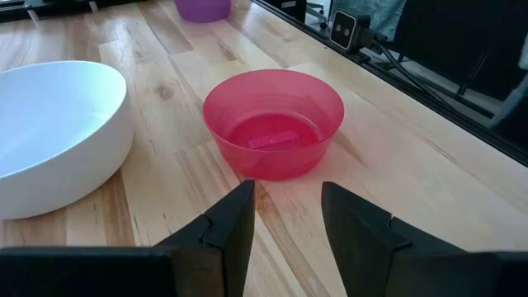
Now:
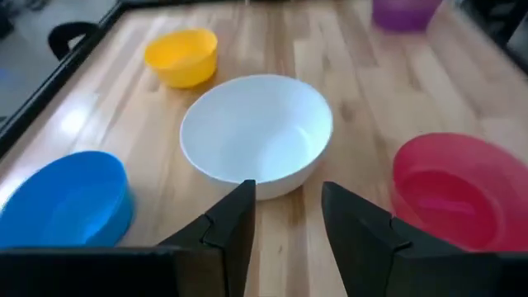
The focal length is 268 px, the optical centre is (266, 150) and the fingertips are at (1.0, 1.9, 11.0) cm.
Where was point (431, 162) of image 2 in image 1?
[249, 106]
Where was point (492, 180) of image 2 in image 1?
[300, 103]
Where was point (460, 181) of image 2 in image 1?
[279, 115]
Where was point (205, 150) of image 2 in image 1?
out of view
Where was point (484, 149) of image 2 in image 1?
[284, 76]
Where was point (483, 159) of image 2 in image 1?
[286, 87]
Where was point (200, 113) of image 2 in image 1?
out of view
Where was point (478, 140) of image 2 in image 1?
[277, 70]
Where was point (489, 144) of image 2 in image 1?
[287, 71]
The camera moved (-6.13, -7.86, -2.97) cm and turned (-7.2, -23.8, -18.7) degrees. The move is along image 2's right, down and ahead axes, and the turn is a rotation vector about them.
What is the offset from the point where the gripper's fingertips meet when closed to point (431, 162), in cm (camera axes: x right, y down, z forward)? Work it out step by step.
Match in image 1: (249, 106)
Lens distortion: small
Without the rotation = (249, 106) rotated by (7.2, 23.8, 18.7) degrees = (387, 82)
Disparity in y = 82 - 162 = -80 px
Pixels from centre = 82 - 150 = -68 px
Depth = (focal length * move down - pixels from centre * move ahead) / disparity = (268 * (-7.86) - (-68) * (-2.97)) / (-80) = (-2106.48 - 201.96) / (-80) = -2308.44 / (-80) = 28.9 cm
Right of the camera ≈ 18.0 cm
Down from the camera ≈ 1.3 cm
From the fingertips = (right, down, depth) - fingertips = (18.0, 1.3, 28.9) - (1.0, 1.9, 11.0) = (17.0, -0.6, 17.9) cm
Between the fingers? no
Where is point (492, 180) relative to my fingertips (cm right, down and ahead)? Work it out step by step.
Match in image 1: (300, 103)
Lens distortion: small
Without the rotation = (300, 103) rotated by (7.2, 23.8, 18.7) degrees = (452, 93)
Disparity in y = 93 - 180 = -87 px
Pixels from centre = 93 - 150 = -57 px
Depth = (focal length * move down - pixels from centre * move ahead) / disparity = (268 * (-7.86) - (-57) * (-2.97)) / (-87) = (-2106.48 - 169.29) / (-87) = -2275.77 / (-87) = 26.2 cm
Right of the camera ≈ 22.4 cm
Down from the camera ≈ 2.9 cm
From the fingertips = (right, down, depth) - fingertips = (22.4, 2.9, 26.2) - (1.0, 1.9, 11.0) = (21.4, 1.0, 15.2) cm
Between the fingers? no
